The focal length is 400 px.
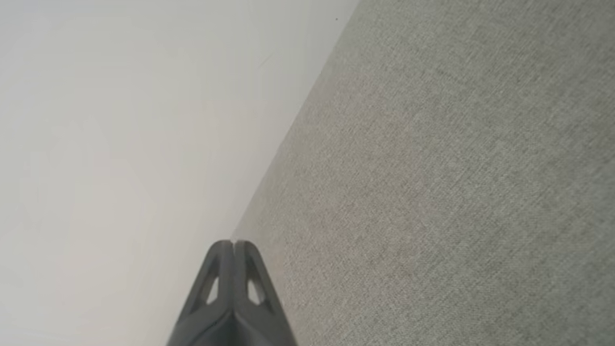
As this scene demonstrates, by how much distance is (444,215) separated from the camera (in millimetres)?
194

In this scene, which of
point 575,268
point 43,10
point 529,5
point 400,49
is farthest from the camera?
point 43,10

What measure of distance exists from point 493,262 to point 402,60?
0.143m

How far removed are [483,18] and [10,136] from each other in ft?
1.771

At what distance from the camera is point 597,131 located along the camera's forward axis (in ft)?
0.501

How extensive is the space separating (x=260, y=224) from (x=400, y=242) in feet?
0.647

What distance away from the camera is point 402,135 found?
23.7 centimetres

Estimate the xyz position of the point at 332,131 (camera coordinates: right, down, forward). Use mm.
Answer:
(18, -31, 317)

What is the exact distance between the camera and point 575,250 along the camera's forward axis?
146 millimetres

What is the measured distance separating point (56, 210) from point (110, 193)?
83 mm

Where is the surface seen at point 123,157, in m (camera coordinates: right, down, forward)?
(-0.257, -0.022, 0.528)

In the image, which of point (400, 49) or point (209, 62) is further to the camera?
point (209, 62)

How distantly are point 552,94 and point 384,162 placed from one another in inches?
3.55

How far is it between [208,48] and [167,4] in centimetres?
7.5

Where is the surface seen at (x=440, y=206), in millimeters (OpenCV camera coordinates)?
(60, 16, 198)

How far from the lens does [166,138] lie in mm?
543

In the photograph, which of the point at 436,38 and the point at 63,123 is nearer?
the point at 436,38

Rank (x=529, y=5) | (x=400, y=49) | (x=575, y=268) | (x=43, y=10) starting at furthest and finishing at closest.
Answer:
(x=43, y=10) → (x=400, y=49) → (x=529, y=5) → (x=575, y=268)

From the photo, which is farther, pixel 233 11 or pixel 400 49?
pixel 233 11

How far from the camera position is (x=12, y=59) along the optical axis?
436 mm

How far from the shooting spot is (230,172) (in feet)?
1.997

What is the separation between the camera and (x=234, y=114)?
1.872ft

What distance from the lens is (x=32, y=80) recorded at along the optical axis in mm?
456
